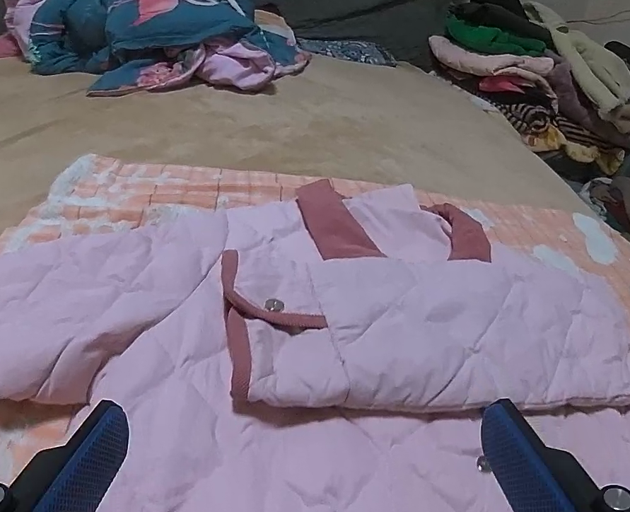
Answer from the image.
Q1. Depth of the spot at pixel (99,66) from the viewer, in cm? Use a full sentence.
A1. The spot at pixel (99,66) sits 98.9cm from the camera.

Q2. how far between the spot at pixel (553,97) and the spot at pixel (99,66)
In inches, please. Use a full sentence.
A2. The vector from the spot at pixel (553,97) to the spot at pixel (99,66) has a length of 63.6in.

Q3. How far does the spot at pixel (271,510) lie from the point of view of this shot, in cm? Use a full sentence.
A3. The spot at pixel (271,510) is at a depth of 21.3cm.

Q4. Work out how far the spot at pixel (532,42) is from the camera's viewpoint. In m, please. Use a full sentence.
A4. Measured from the camera, the spot at pixel (532,42) is 1.487m away.

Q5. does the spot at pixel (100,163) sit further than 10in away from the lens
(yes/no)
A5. Yes.

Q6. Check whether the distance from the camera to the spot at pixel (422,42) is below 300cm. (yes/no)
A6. Yes.

